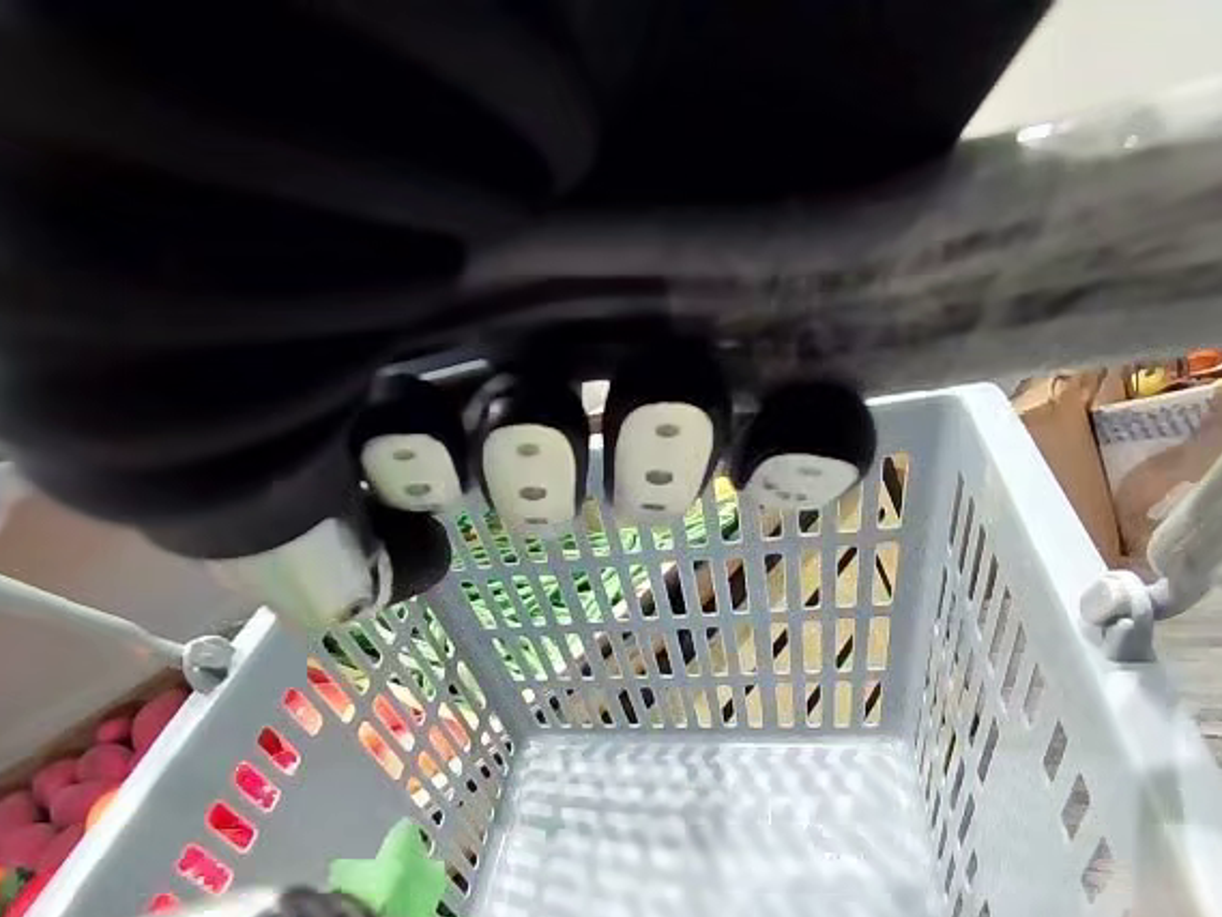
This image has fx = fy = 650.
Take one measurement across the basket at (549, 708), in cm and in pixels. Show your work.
Physical span: about 25.4 cm
Edges: (183, 708), (1173, 708)
Span in the image = 1173 - 183 = 990 px
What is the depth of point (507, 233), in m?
0.064
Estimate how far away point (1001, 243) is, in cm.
6.5
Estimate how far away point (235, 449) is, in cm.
6.7
